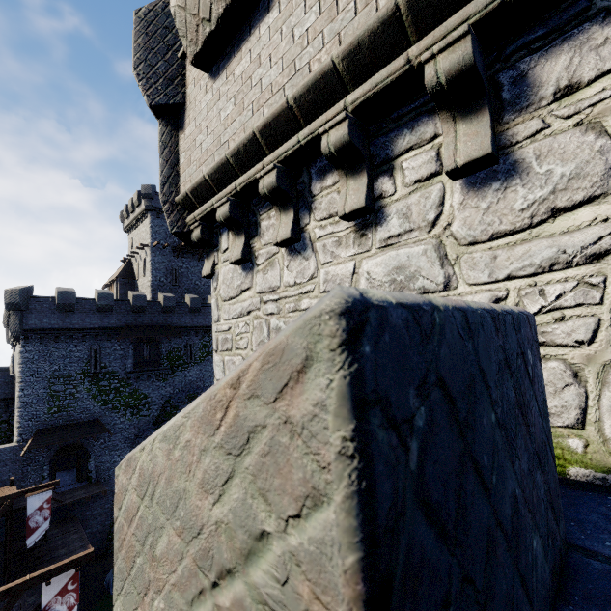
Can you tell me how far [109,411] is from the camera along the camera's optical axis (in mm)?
29854

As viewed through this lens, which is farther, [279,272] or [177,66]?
[177,66]

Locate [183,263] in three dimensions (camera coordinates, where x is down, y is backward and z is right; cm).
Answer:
(-568, -4260, -1672)

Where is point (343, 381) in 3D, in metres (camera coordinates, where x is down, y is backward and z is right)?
(0.11, -0.44, 0.05)

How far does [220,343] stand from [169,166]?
3093mm

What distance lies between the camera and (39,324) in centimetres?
2677

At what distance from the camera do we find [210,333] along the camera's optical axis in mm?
38114

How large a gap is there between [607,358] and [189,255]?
4586cm

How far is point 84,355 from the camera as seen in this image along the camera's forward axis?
29.0 metres

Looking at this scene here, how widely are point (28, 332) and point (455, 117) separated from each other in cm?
3456

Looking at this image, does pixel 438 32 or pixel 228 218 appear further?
pixel 228 218

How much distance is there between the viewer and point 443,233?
239cm

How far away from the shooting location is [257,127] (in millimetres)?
3482

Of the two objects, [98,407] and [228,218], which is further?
[98,407]

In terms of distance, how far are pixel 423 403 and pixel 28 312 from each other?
35.1 m

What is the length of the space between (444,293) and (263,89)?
3041 millimetres

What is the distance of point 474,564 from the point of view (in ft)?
2.01

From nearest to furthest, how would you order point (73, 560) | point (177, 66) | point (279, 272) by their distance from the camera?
point (279, 272) < point (177, 66) < point (73, 560)

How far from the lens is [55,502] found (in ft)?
81.4

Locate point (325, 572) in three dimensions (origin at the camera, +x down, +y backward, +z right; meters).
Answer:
(0.38, -0.43, 0.03)

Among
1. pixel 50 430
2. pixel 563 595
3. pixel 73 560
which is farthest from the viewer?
pixel 50 430

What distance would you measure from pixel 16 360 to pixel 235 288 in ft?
111

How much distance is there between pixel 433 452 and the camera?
0.55 meters
